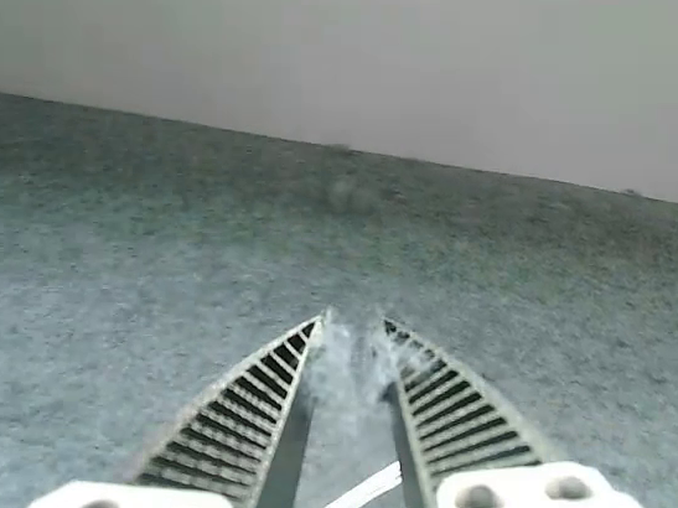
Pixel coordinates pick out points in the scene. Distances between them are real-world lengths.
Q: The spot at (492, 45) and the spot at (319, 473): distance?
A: I'd say 0.325 meters.
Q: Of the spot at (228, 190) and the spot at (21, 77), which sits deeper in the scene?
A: I'd go with the spot at (21, 77).
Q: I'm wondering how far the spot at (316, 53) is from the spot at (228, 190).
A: About 0.128 meters.
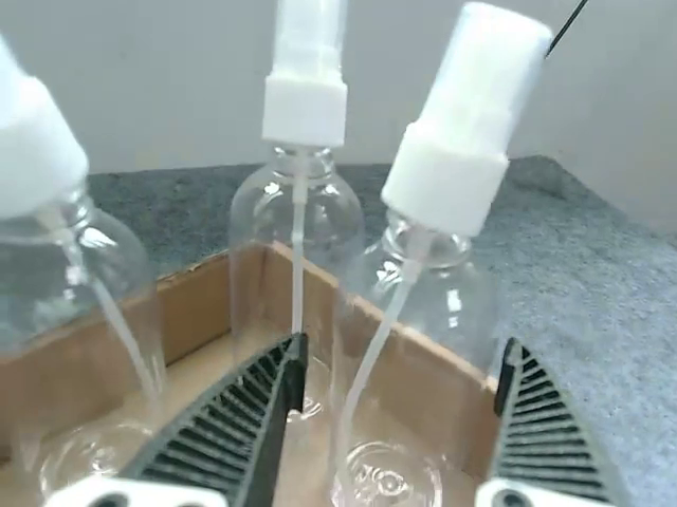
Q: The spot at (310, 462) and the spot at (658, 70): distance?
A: I'd say 0.441 meters.
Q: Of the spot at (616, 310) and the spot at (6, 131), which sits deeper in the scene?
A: I'd go with the spot at (616, 310).
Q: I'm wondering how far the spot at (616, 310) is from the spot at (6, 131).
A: About 0.285 meters.
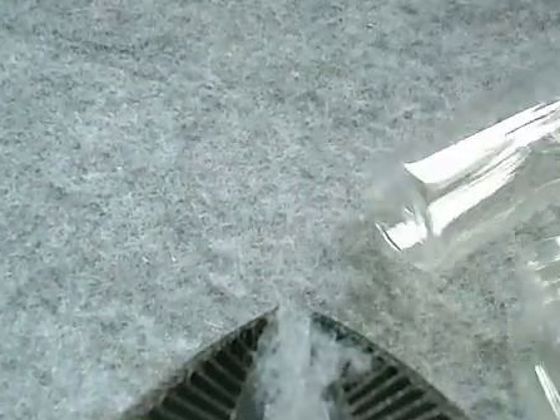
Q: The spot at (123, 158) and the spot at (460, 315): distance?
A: I'd say 0.128 meters.
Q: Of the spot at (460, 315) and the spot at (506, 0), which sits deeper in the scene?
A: I'd go with the spot at (506, 0).
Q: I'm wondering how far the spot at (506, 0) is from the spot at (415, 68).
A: About 0.052 meters.
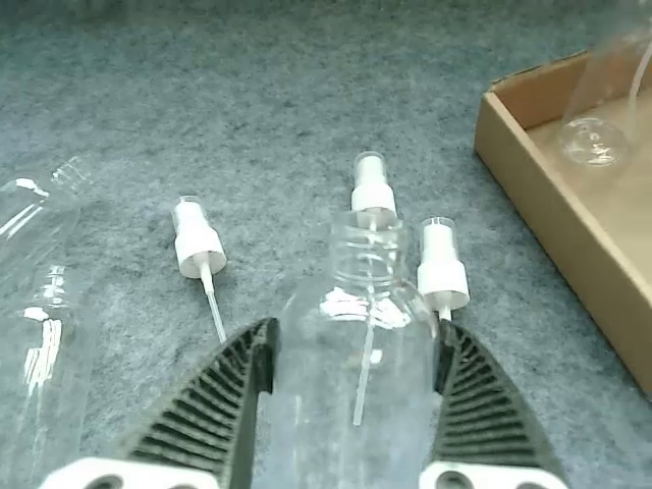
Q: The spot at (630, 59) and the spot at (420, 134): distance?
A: I'd say 0.115 meters.
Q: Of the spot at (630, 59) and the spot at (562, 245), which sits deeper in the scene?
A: I'd go with the spot at (630, 59).
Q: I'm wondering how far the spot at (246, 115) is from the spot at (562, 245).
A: About 0.197 meters.
